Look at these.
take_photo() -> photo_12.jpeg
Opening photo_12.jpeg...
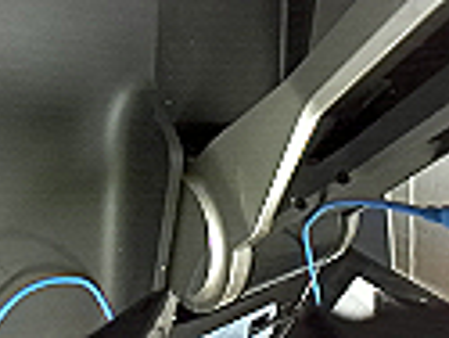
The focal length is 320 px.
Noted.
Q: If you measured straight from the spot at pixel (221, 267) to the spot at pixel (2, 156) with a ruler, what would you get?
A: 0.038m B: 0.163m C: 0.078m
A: B: 0.163m
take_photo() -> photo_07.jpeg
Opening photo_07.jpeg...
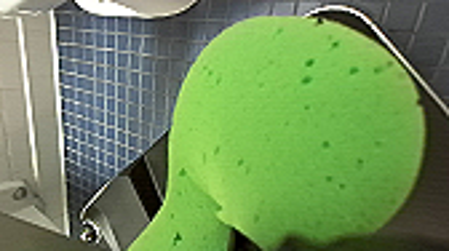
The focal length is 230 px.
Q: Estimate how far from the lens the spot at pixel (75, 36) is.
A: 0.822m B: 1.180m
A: A: 0.822m
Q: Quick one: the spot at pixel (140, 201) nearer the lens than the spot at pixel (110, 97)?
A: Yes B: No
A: A: Yes
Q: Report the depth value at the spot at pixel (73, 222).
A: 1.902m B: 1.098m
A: B: 1.098m
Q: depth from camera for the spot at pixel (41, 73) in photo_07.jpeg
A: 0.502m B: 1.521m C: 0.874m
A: C: 0.874m
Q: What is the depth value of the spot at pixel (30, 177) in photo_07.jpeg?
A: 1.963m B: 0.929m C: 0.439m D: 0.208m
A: B: 0.929m
